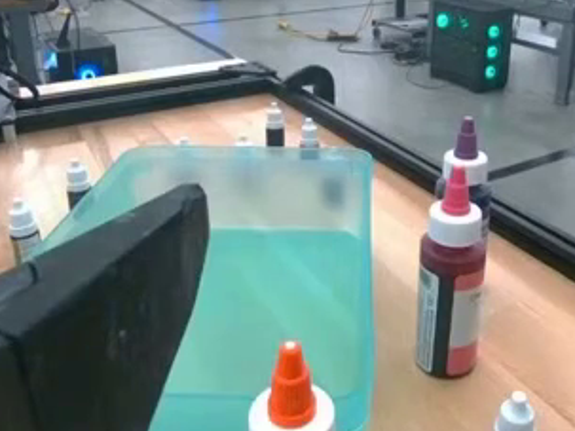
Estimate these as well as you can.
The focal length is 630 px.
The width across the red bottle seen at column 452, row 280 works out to 3.3 centimetres.
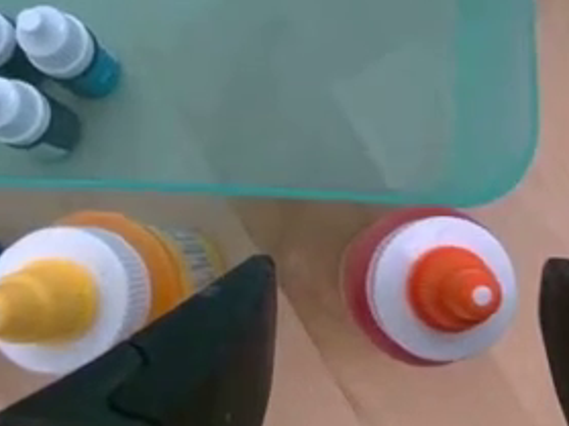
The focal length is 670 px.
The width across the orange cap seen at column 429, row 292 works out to 1.5 centimetres.
